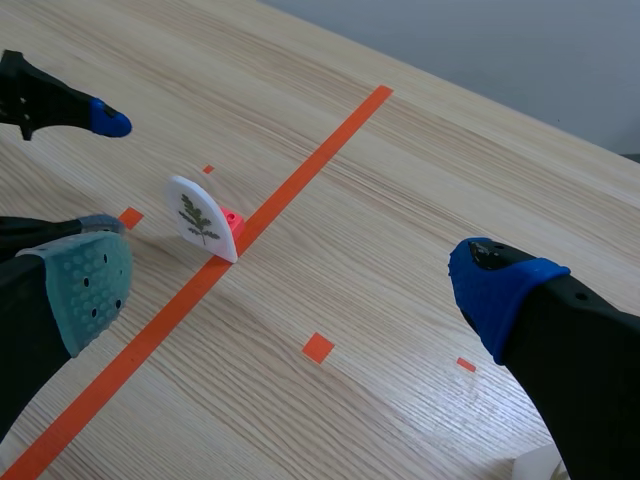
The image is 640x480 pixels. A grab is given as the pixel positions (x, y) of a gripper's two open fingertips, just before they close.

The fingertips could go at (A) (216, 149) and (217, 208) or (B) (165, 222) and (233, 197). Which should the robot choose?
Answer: B

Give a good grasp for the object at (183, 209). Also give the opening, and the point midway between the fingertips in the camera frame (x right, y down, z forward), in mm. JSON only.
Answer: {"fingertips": [[158, 192], [236, 223]], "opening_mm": 70, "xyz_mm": [-100, -24, 301]}

